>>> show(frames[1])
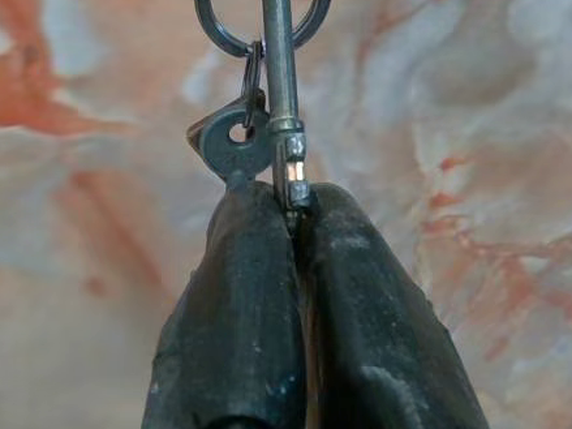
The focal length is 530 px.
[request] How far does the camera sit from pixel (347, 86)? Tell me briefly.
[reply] Depth: 23.8 centimeters.
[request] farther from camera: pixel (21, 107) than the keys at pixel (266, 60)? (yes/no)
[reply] yes
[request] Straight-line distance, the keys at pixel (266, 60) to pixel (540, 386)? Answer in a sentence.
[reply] I get 52.3 centimeters.
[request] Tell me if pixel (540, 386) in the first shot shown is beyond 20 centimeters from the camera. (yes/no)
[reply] yes
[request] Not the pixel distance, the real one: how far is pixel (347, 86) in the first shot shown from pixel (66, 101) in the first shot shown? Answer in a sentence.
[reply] The distance is about 12.2 centimeters.
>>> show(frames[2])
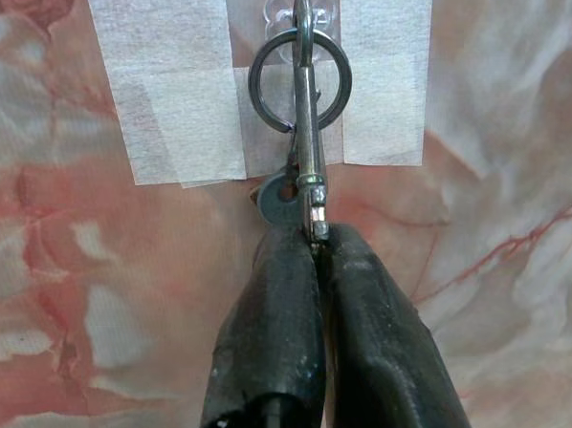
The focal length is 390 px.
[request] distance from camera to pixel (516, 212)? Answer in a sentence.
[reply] I'd say 18.4 centimeters.
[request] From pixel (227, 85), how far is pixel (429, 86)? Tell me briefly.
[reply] Roughly 7.2 centimeters in a straight line.
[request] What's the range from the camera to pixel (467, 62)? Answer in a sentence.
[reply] The camera is 13.8 centimeters from pixel (467, 62).
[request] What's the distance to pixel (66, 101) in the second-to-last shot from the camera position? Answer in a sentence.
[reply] That's 19.1 centimeters.
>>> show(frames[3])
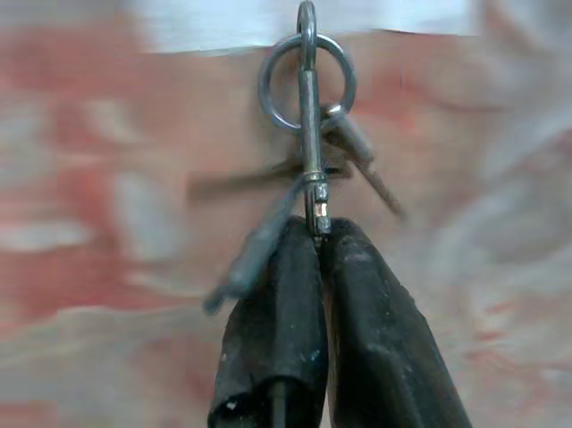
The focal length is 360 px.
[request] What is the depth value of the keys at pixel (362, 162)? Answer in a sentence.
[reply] I'd estimate 13.1 centimeters.
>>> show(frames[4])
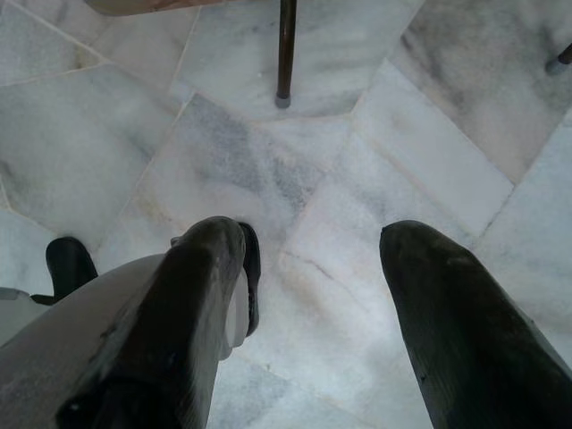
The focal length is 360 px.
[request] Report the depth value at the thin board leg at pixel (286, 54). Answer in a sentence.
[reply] Its depth is about 50.8 centimeters.
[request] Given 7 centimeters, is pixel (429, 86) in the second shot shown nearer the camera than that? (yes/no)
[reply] no
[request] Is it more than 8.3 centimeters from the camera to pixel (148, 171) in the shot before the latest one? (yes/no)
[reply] yes
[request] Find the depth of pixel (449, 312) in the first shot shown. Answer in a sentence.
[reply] The depth is 38.1 centimeters.
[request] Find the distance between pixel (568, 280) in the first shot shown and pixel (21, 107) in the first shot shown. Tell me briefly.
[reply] Roughly 40.8 centimeters.
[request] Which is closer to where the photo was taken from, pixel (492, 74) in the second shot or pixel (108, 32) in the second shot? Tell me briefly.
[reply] Going with pixel (108, 32) in the second shot.
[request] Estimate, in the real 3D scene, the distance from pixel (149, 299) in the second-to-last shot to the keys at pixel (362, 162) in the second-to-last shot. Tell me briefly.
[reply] Straight line: 9.6 centimeters.
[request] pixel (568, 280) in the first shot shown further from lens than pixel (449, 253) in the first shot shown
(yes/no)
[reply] yes
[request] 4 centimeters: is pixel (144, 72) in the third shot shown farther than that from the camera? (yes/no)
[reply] yes
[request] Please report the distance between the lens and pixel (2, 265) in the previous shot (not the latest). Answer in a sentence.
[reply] I'd estimate 11.6 centimeters.
